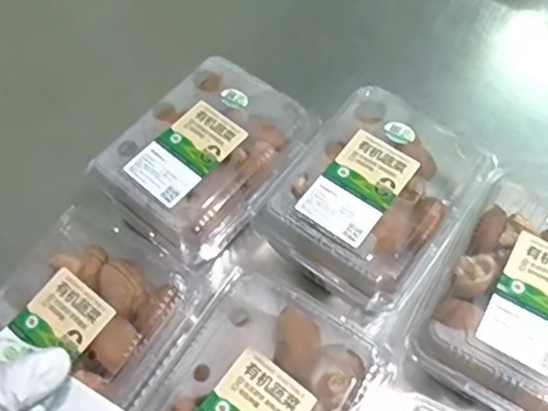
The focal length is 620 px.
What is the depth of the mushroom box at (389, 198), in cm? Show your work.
Endpoints: (425, 115), (318, 283)
Real span ≈ 15.9 cm
Apparent span = √((425 - 318)² + (283 - 115)²) = 199 px
Depth = focal length · real span / apparent span = 620 · 15.9 / 199 = 49.5 cm
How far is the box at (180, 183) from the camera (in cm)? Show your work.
Endpoints: (262, 80), (139, 232)
Real span ≈ 16.5 cm
Apparent span = √((262 - 139)² + (232 - 80)²) = 196 px
Depth = focal length · real span / apparent span = 620 · 16.5 / 196 = 52.2 cm
